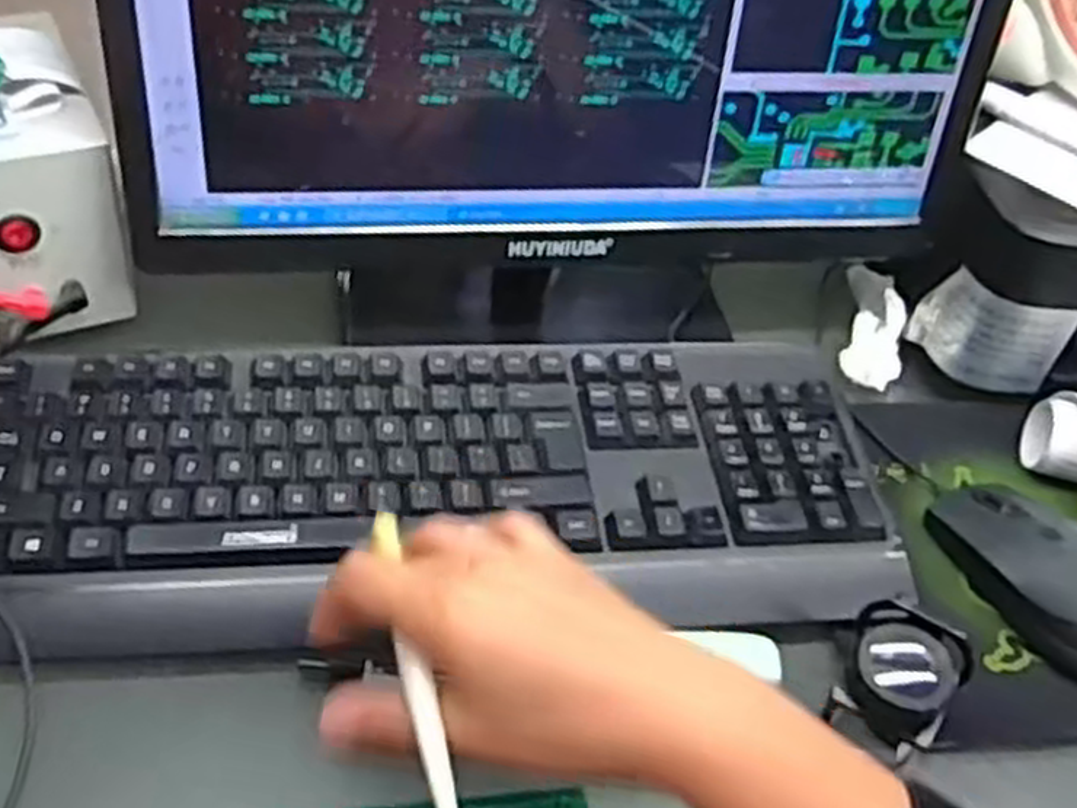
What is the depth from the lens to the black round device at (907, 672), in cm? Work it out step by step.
Edges: (932, 618), (866, 738)
Real size parallel to the image plane: about 5.6 cm
Size in pixels = sqrt((932 - 866)^2 + (738 - 618)^2) = 137 px
Focal length: about 1070 px
Distance = focal length * real size / size in pixels = 1070 * 5.6 / 137 = 43.7 cm
